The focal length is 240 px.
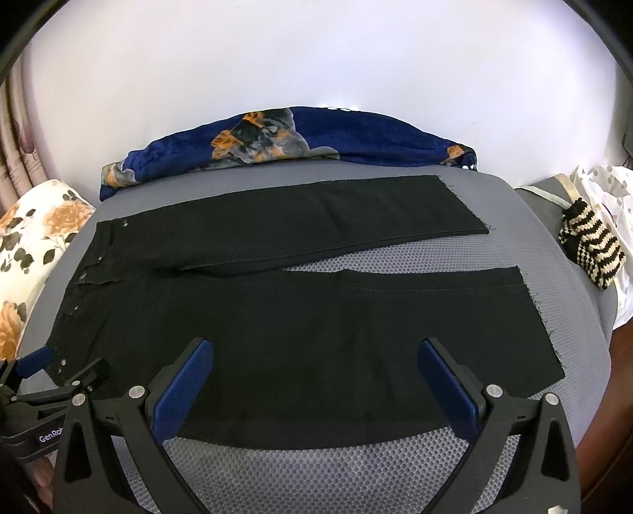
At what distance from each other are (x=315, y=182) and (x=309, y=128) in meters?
0.135

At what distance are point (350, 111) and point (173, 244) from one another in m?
0.452

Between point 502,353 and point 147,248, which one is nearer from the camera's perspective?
point 502,353

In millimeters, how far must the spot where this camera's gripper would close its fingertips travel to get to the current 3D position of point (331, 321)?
125

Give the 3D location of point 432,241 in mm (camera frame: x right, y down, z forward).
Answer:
(176, -41, 337)

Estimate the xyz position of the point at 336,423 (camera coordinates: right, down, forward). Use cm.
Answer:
(1.8, 13.1, 17.7)

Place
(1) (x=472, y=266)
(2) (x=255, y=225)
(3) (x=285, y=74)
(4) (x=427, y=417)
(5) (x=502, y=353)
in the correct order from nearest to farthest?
(4) (x=427, y=417), (5) (x=502, y=353), (1) (x=472, y=266), (2) (x=255, y=225), (3) (x=285, y=74)

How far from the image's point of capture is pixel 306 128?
45.8 centimetres

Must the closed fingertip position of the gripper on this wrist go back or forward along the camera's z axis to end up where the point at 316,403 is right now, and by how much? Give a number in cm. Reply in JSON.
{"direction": "forward", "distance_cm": 6.2}

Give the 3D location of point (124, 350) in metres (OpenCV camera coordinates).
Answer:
(-0.238, 0.102, 0.224)

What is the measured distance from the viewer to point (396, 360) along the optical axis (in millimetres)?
215

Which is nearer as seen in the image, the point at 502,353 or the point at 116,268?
the point at 502,353

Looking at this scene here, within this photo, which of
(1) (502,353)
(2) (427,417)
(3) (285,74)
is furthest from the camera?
(3) (285,74)

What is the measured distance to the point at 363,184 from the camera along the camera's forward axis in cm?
43.9

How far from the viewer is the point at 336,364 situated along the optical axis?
0.710ft

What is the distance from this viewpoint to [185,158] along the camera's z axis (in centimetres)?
47.8

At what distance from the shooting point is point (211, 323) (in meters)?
0.258

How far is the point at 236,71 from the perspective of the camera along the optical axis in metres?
0.418

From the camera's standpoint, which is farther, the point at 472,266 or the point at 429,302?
the point at 472,266

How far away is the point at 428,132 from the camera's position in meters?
0.513

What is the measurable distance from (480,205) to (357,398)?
17.19 inches

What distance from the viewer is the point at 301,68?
1.392 ft

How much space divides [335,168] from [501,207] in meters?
0.376

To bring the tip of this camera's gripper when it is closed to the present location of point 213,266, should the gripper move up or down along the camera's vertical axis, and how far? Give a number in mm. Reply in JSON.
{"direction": "up", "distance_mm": 40}

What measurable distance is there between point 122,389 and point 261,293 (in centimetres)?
21.5

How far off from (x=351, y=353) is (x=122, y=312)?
300 mm

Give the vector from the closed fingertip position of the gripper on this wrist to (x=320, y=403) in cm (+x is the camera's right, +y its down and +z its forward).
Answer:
(0.3, 8.1, 6.2)
